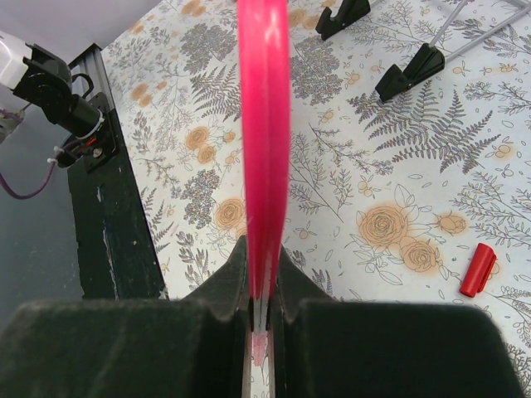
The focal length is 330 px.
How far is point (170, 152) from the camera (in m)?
0.478
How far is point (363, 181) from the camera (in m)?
0.328
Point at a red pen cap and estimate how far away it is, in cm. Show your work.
Location: (484, 259)
Endpoints: (468, 296), (489, 246)
Apparent span = √((489 − 468)² + (296 − 246)²) = 54 px
Physical span ≈ 4.3 cm
Depth = focal length × physical span ÷ apparent span = 330 × 4.3 ÷ 54 = 26.3 cm
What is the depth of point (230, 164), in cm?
41.6
